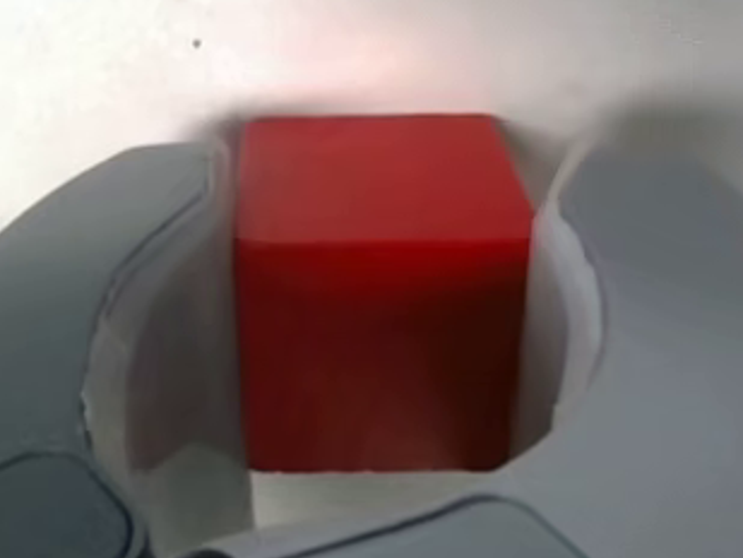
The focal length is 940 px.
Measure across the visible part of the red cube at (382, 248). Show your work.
True size ≈ 5.2 cm
Edges: (382, 119), (382, 470)
Size in the image = 470 − 119 = 351 px
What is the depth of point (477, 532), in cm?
6.3
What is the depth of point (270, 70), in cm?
14.5
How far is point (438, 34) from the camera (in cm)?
13.9
